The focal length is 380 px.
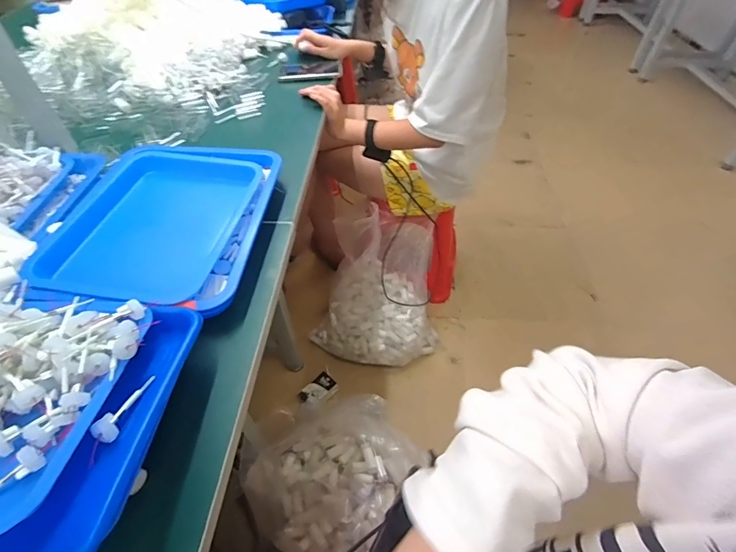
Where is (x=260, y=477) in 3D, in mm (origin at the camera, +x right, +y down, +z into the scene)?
(-201, 379, 718)

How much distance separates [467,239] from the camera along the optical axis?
2.088 m

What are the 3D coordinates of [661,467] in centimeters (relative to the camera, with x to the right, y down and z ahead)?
(16.2, 10.6, 21.2)

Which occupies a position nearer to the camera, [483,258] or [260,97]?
[260,97]

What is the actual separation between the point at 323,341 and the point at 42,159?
0.836 metres

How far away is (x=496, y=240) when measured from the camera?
2.021 meters

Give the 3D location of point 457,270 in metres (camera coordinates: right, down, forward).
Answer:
(0.498, -0.032, 2.128)

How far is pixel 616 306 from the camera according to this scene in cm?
177.6

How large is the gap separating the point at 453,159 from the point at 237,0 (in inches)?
30.41

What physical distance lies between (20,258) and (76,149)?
314 mm

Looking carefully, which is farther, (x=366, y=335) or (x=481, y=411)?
(x=366, y=335)

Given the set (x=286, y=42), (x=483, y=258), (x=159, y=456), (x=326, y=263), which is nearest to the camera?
(x=159, y=456)

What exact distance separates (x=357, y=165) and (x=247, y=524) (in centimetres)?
88.8

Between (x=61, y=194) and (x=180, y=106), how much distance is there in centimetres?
30.0

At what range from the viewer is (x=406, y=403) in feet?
3.807

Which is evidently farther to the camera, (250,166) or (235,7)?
(235,7)

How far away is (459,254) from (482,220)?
0.706ft

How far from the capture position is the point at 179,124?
2.501 ft

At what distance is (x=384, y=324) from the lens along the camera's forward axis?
1164 mm

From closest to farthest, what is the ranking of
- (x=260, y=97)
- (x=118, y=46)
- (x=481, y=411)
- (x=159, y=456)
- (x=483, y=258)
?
1. (x=481, y=411)
2. (x=159, y=456)
3. (x=260, y=97)
4. (x=118, y=46)
5. (x=483, y=258)

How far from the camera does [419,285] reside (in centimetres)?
121.4

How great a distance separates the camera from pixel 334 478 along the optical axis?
0.792 meters

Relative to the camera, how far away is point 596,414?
0.255 m
